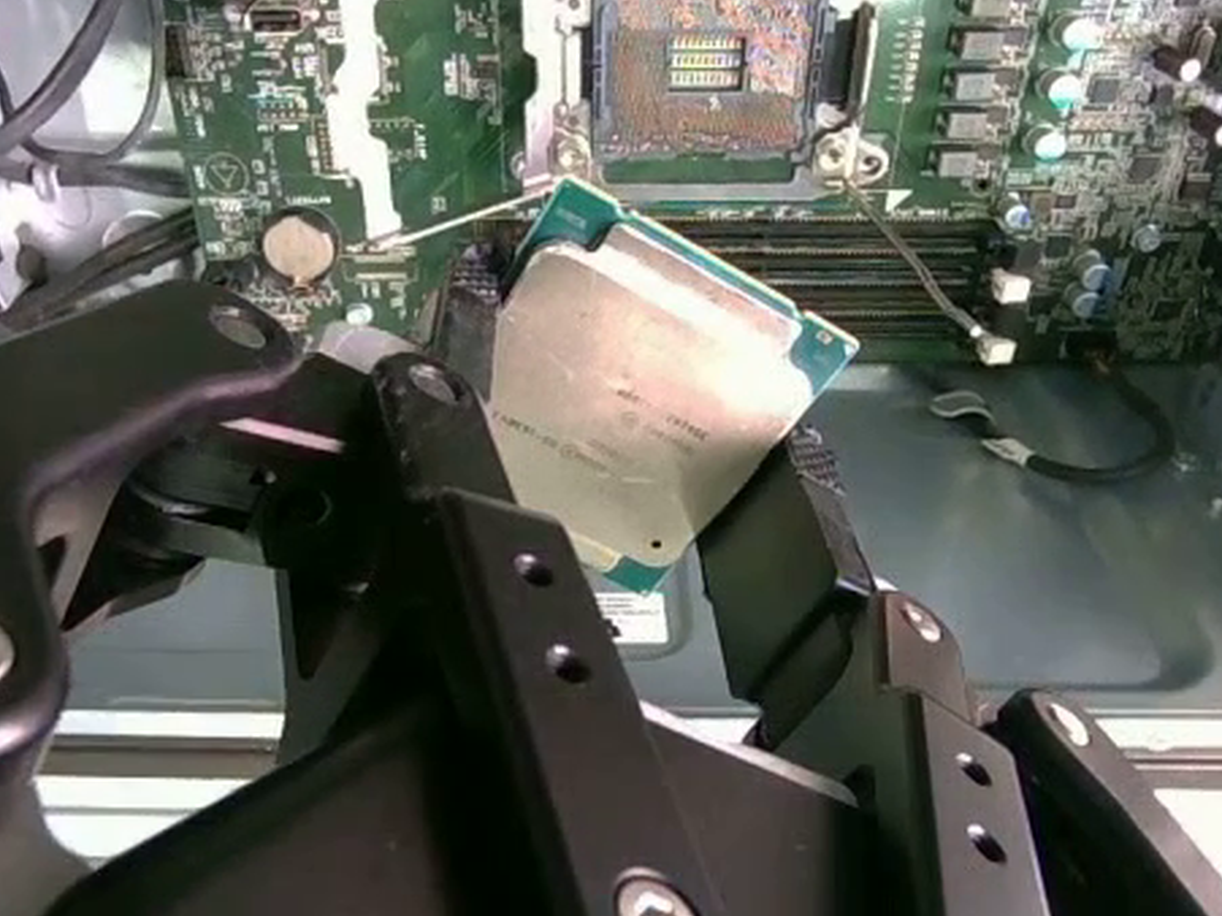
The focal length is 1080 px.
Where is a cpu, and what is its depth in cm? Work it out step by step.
Location: (643, 394)
Edges: (497, 318), (752, 471)
Apparent span = sqrt((752 - 497)^2 + (471 - 318)^2) = 297 px
Real span ≈ 4.2 cm
Depth = focal length * real span / apparent span = 1080 * 4.2 / 297 = 15.3 cm
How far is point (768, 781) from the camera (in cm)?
9.0
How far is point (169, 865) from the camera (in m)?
0.061
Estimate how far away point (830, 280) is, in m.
0.312
